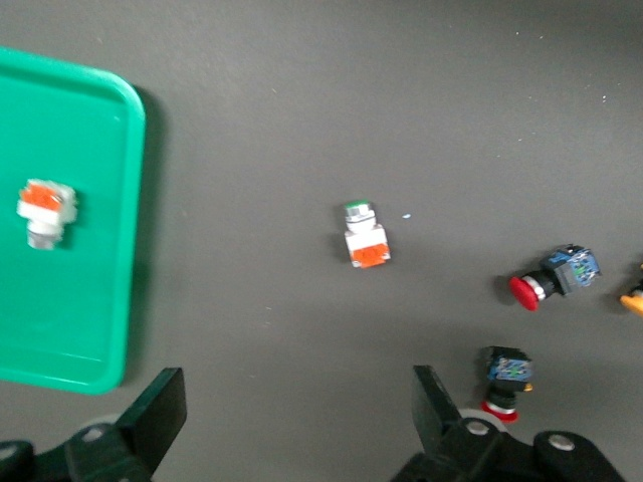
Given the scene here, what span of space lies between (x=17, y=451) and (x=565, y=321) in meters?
0.475

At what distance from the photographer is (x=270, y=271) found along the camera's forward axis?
0.413 meters

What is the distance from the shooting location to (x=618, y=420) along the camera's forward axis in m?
0.455

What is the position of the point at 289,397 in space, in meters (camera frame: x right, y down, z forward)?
(-0.040, 0.176, 0.451)

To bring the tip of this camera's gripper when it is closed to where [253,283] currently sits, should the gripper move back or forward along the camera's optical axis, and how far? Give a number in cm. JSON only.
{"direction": "forward", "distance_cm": 25.2}

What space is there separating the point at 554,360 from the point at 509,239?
0.156 meters

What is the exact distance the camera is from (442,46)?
358 millimetres

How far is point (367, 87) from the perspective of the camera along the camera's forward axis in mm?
368

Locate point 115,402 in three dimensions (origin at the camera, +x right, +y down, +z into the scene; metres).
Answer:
(-0.246, 0.184, 0.453)

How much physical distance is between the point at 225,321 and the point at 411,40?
0.339 meters

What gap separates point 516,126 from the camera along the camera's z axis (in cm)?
37.5

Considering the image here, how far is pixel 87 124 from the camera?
1.227 feet

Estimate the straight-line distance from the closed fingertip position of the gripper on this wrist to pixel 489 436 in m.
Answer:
0.084

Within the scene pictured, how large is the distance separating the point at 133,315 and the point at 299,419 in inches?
8.83

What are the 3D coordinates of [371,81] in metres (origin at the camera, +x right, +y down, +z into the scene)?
(0.044, -0.154, 0.366)

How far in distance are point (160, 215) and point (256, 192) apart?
10.3cm

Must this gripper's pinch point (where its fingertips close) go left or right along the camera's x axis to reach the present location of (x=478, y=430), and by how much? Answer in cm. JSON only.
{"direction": "right", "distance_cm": 5.1}

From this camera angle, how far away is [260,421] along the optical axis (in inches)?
18.06

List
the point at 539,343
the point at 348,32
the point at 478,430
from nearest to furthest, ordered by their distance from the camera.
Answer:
the point at 478,430
the point at 348,32
the point at 539,343

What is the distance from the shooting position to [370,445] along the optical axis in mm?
466

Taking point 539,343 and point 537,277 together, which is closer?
point 537,277

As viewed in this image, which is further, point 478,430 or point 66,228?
point 66,228

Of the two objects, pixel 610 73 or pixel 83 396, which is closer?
pixel 610 73

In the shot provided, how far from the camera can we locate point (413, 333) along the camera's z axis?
0.431 m

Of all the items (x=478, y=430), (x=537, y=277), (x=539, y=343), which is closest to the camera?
(x=478, y=430)

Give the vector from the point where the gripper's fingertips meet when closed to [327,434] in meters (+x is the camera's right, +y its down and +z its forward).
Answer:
(0.013, 0.164, 0.298)

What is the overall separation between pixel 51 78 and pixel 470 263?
0.440 metres
